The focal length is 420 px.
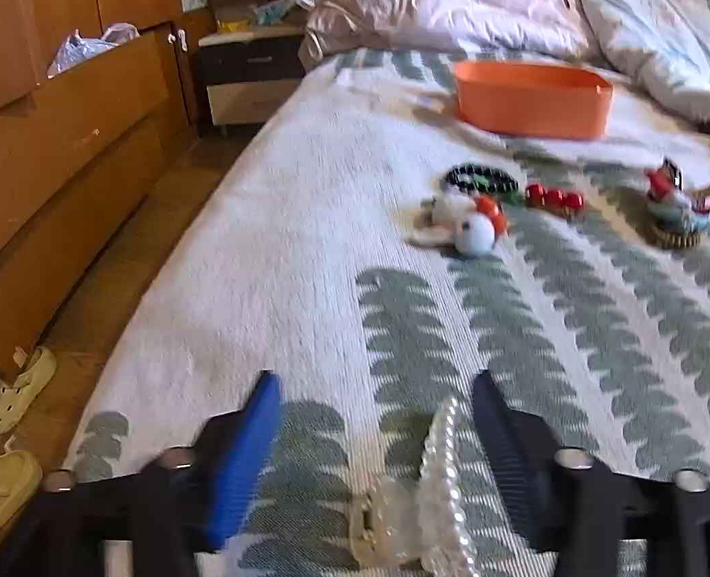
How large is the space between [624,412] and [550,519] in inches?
6.51

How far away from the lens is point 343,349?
8.73 inches

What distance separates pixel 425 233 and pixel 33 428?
0.854 meters

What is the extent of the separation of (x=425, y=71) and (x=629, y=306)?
1.969 feet

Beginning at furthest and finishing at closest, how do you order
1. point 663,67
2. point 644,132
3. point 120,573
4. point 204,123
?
point 204,123
point 663,67
point 644,132
point 120,573

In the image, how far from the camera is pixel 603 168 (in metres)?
0.357

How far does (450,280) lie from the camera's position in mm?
264

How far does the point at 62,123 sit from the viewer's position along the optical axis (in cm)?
63.8

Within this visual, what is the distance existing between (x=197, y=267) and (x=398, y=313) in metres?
0.158

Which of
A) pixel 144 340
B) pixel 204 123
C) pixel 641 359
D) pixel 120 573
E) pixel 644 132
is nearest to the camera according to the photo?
pixel 120 573

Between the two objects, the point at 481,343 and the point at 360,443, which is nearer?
the point at 360,443

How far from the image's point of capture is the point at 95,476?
0.176m

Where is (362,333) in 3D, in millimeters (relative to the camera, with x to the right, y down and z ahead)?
(4, 25, 231)

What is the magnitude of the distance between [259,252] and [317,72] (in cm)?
63.7

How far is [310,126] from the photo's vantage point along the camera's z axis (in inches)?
18.97

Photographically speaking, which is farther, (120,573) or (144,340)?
(144,340)

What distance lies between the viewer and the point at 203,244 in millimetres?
322

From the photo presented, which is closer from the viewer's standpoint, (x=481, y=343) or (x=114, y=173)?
(x=481, y=343)

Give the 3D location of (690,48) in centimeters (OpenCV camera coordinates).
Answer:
(94.7, -67.1, 74.8)

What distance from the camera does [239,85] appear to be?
4.626ft

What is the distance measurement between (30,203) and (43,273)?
0.558ft

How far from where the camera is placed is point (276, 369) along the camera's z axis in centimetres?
21.3

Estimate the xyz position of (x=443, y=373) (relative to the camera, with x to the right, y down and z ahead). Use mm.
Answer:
(46, 44, 211)
